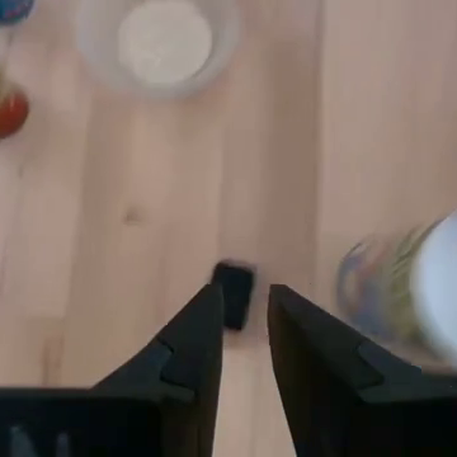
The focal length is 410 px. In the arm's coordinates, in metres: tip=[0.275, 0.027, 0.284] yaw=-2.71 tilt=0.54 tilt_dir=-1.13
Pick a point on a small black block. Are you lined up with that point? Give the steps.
Small black block: pixel (234, 292)
Going straight down, the gripper lands at: (218, 300)
Error right in the picture: about 0.014 m
Error up in the picture: about 0.007 m
Picture right, in the arm's axes = (cos(yaw), sin(yaw)) = (cos(-2.71), sin(-2.71)) = (-0.908, -0.418)
Picture up, in the arm's axes = (-sin(yaw), cos(yaw)) = (0.418, -0.908)
Move = error right * picture right + error up * picture up = 0.014 * (-0.908, -0.418) + 0.007 * (0.418, -0.908) = (-0.010, -0.012) m
Target = tip + move = (0.275, 0.027) + (-0.010, -0.012) = (0.265, 0.015) m
Distance to move = sqrt((-0.010)^2 + (-0.012)^2) = 0.016 m
Lined up (within 0.02 m)? 0.016 < 0.02, so yes
